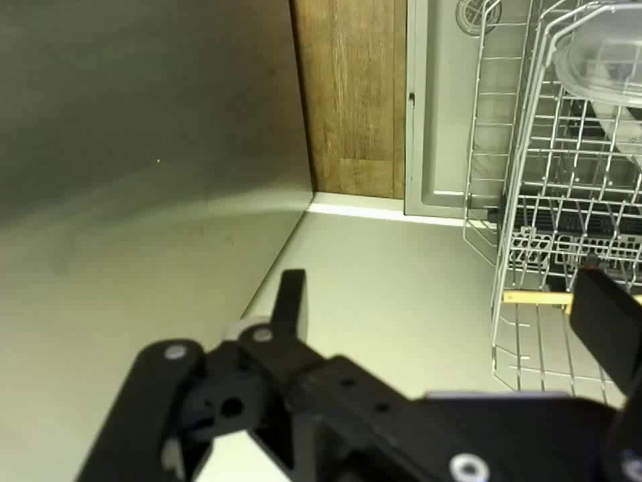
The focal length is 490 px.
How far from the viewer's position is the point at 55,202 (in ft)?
1.367

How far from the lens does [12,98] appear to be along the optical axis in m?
0.375

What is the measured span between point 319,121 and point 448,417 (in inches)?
38.23

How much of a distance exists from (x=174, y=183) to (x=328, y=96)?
499 millimetres

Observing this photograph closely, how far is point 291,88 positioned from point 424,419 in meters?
0.926

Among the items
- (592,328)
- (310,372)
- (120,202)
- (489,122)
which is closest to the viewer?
(310,372)

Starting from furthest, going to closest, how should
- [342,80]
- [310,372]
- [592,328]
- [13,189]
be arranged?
1. [342,80]
2. [13,189]
3. [592,328]
4. [310,372]

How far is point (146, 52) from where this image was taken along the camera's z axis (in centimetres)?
51.9

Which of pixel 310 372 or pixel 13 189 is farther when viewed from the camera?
pixel 13 189

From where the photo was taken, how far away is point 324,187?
1.099 meters

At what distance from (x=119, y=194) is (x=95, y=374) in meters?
0.172

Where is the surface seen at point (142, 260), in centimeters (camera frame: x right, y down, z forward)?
(-18.7, 2.0, 53.0)

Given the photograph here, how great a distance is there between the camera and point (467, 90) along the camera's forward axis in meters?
0.802

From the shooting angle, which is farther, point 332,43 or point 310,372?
point 332,43

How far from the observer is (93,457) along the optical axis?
0.269 ft

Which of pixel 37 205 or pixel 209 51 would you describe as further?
pixel 209 51

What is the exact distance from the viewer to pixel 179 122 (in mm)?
583

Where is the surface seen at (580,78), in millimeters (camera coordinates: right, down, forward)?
(242, -151, 443)

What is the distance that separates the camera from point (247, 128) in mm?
763

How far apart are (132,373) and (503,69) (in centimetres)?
79.3

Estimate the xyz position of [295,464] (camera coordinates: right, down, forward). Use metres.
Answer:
(-0.005, 0.046, 0.102)

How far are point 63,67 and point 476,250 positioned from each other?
27.58 inches

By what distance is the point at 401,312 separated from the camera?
0.780m
